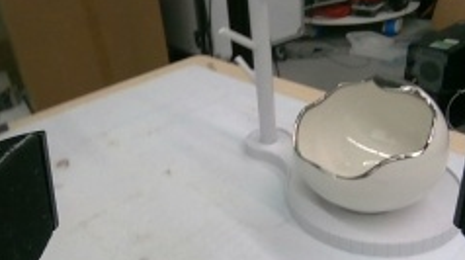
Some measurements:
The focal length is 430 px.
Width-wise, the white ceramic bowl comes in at 12.7 cm.
